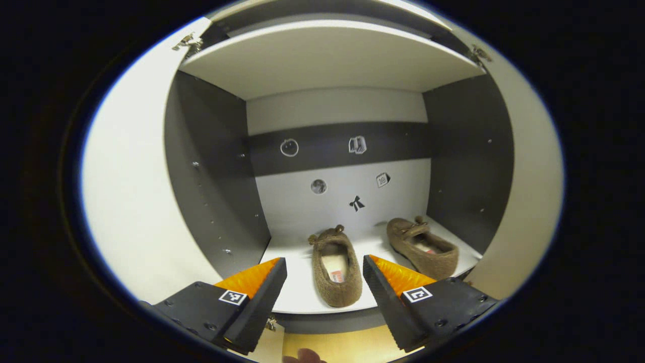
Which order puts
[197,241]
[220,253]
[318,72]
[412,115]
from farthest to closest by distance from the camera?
[412,115], [318,72], [220,253], [197,241]

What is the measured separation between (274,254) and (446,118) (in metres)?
0.580

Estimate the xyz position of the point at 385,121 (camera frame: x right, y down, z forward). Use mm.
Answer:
(163, -181, 366)

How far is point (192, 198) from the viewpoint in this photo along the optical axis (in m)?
0.153

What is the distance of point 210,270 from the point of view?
135 millimetres

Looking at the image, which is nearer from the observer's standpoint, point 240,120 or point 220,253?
point 220,253

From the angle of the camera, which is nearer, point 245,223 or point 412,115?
point 245,223

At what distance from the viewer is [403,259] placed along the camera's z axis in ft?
0.917

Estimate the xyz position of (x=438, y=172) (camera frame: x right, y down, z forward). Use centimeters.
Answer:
(32.3, -3.4, 36.4)

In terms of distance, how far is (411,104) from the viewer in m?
0.353

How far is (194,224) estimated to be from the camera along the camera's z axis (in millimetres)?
147

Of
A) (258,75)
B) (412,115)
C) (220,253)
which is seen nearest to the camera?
(220,253)

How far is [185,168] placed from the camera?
0.145 m

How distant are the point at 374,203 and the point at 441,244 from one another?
229 mm

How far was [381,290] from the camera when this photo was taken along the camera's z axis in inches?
3.29

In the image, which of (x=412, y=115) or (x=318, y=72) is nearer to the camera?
(x=318, y=72)

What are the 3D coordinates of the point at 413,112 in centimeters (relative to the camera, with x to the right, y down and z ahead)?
(25.8, -22.8, 35.8)

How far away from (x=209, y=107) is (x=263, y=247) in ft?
1.223

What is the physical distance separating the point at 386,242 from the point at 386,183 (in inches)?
6.98

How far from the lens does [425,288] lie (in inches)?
2.39

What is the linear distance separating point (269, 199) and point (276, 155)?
13.2 centimetres

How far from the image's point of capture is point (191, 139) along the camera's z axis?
155 mm

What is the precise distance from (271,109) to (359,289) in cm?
45.7
